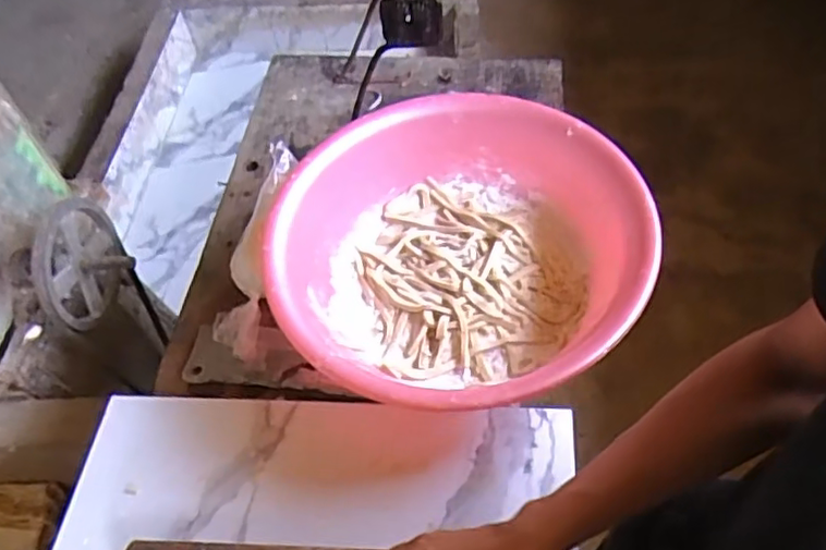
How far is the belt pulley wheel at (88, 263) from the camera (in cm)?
102.6
